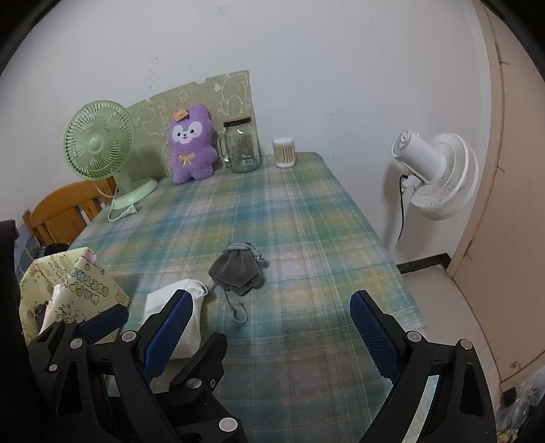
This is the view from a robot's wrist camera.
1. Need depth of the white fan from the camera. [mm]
roughly 421 mm
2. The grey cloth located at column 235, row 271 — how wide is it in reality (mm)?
roughly 55 mm
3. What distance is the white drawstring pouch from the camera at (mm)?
roughly 162 mm
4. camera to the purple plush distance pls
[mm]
roughly 486 mm
